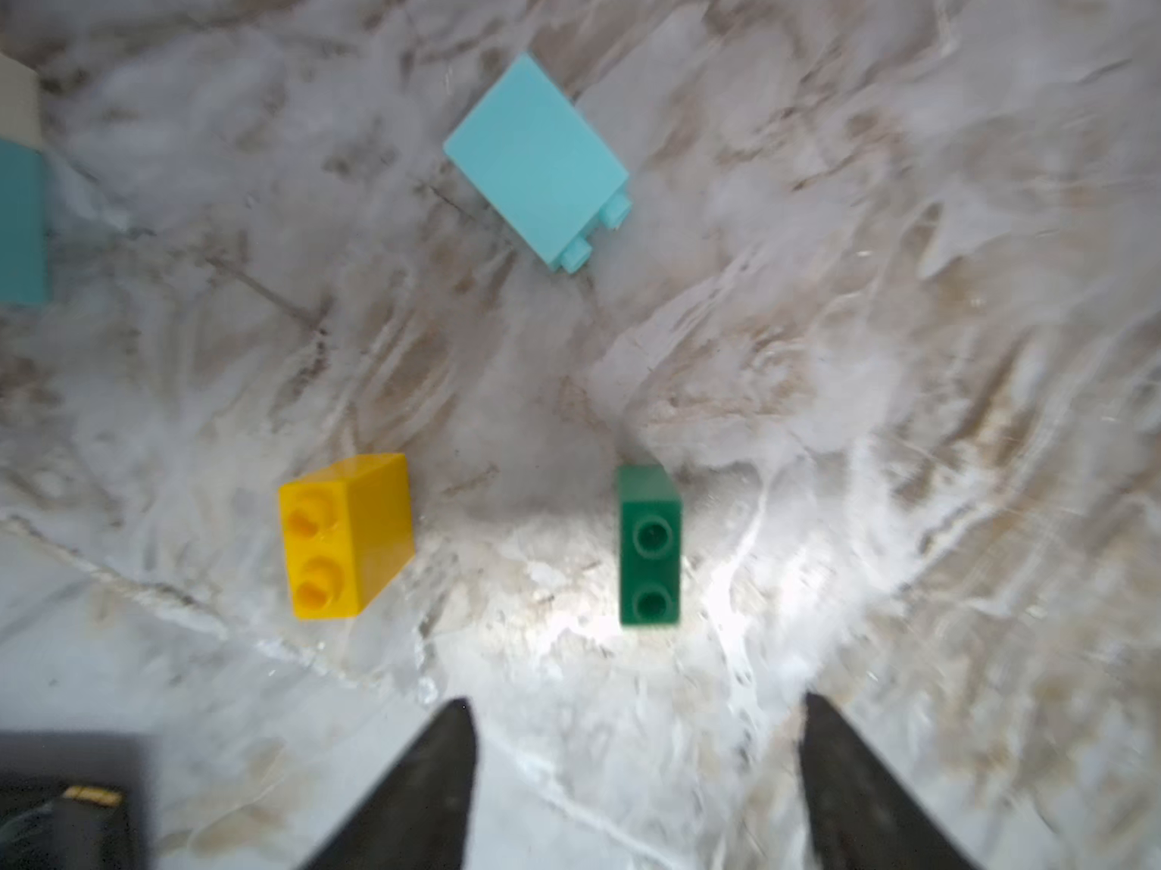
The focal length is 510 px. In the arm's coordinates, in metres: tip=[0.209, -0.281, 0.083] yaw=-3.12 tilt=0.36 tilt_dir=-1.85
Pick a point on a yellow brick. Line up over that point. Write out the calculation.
Yellow brick: pixel (345, 537)
Where the gripper would land: (625, 628)
Error right in the picture ~ -0.068 m
Error up in the picture ~ 0.022 m
Picture right, in the arm's axes = (cos(yaw), sin(yaw)) = (cos(-3.12), sin(-3.12)) = (-1.000, -0.022)
Picture up, in the arm's axes = (-sin(yaw), cos(yaw)) = (0.022, -1.000)
Move = error right * picture right + error up * picture up = -0.068 * (-1.000, -0.022) + 0.022 * (0.022, -1.000) = (0.068, -0.021) m
Goal = tip + move = (0.209, -0.281) + (0.068, -0.021) = (0.277, -0.302) m
Length of the move = sqrt(0.068**2 + (-0.021)**2) = 0.071 m
Already lined up (within 0.02 m)? 0.071 >= 0.02, so no
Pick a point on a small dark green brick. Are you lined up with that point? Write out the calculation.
Small dark green brick: pixel (651, 548)
Where the gripper would land: (625, 628)
Error right in the picture ~ 0.007 m
Error up in the picture ~ 0.020 m
Picture right, in the arm's axes = (cos(yaw), sin(yaw)) = (cos(-3.12), sin(-3.12)) = (-1.000, -0.022)
Picture up, in the arm's axes = (-sin(yaw), cos(yaw)) = (0.022, -1.000)
Move = error right * picture right + error up * picture up = 0.007 * (-1.000, -0.022) + 0.020 * (0.022, -1.000) = (-0.007, -0.020) m
Goal = tip + move = (0.209, -0.281) + (-0.007, -0.020) = (0.202, -0.301) m
Length of the move = sqrt((-0.007)**2 + (-0.020)**2) = 0.021 m
Lined up (within 0.02 m)? 0.021 >= 0.02, so no
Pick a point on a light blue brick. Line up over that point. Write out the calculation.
Light blue brick: pixel (533, 158)
Where the gripper would land: (625, 628)
Error right in the picture ~ -0.022 m
Error up in the picture ~ 0.114 m
Picture right, in the arm's axes = (cos(yaw), sin(yaw)) = (cos(-3.12), sin(-3.12)) = (-1.000, -0.022)
Picture up, in the arm's axes = (-sin(yaw), cos(yaw)) = (0.022, -1.000)
Move = error right * picture right + error up * picture up = -0.022 * (-1.000, -0.022) + 0.114 * (0.022, -1.000) = (0.025, -0.114) m
Goal = tip + move = (0.209, -0.281) + (0.025, -0.114) = (0.234, -0.395) m
Length of the move = sqrt(0.025**2 + (-0.114)**2) = 0.117 m
Already lined up (within 0.02 m)? 0.117 >= 0.02, so no
